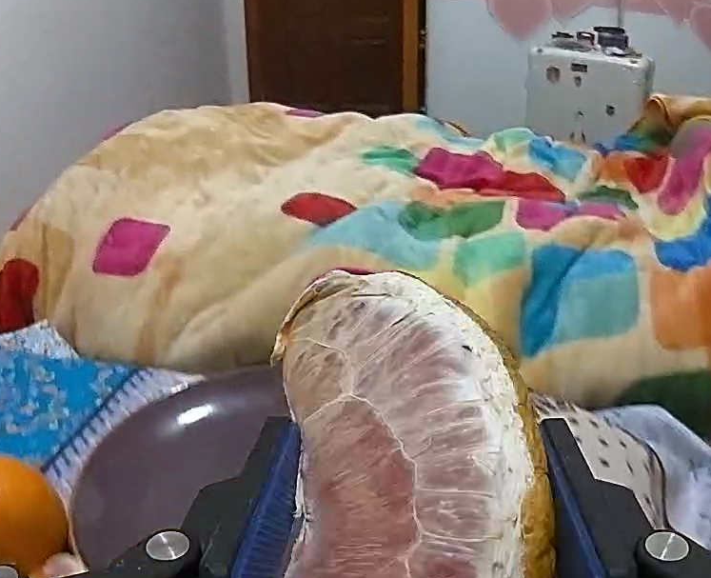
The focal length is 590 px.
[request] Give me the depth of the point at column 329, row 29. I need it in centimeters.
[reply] 256.1cm
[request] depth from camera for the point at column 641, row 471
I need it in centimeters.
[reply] 30.0cm
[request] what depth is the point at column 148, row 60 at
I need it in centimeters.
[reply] 210.4cm
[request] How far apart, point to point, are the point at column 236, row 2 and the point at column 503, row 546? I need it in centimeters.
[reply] 295.9cm
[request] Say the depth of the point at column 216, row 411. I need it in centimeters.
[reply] 34.0cm
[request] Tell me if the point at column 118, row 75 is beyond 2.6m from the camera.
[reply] Nope
